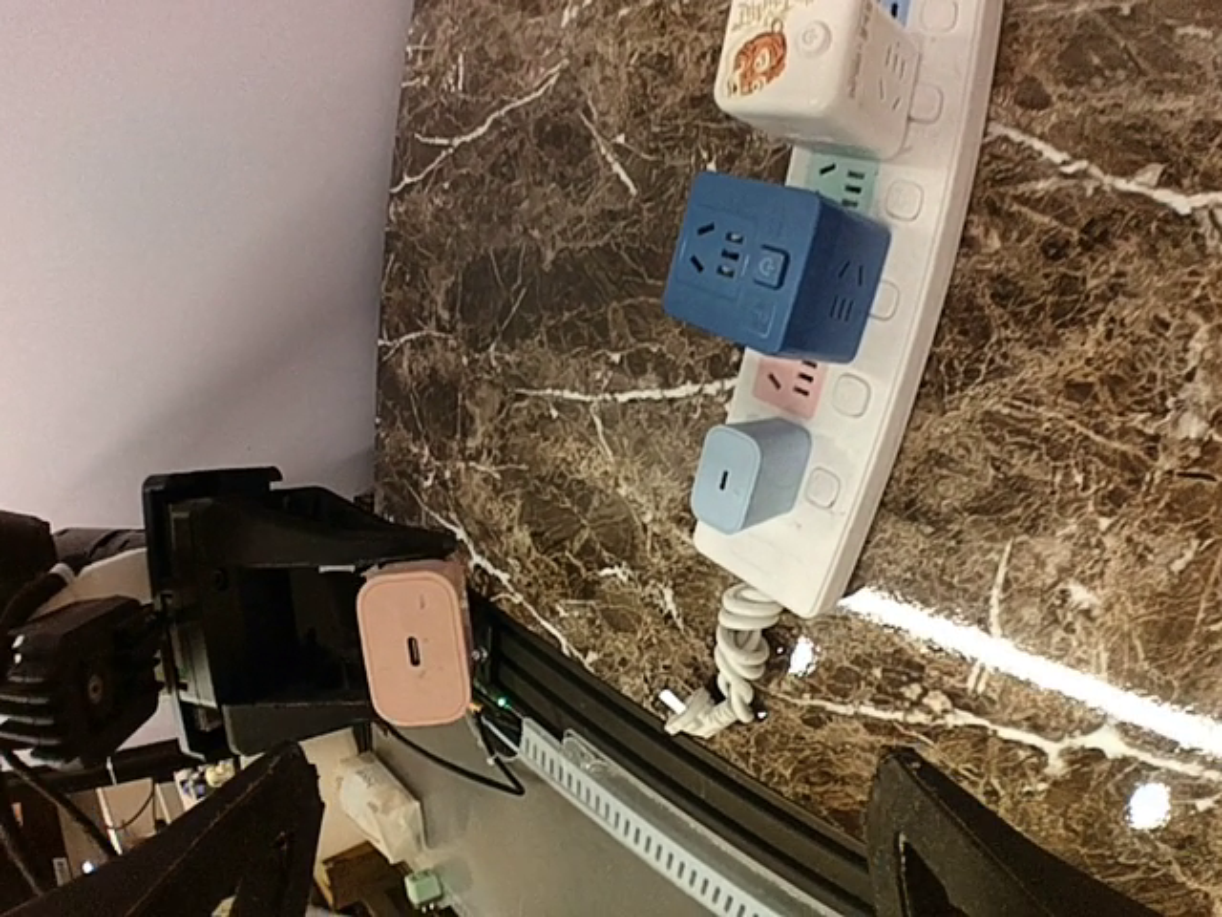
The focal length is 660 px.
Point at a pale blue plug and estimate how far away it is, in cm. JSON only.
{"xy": [753, 463], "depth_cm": 24.6}
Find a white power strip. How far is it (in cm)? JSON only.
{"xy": [799, 554], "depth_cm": 28.0}
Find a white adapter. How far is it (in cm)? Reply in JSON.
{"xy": [816, 71], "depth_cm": 18.5}
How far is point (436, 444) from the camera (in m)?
0.584
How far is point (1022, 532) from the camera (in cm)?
22.9
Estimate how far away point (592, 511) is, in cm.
43.0
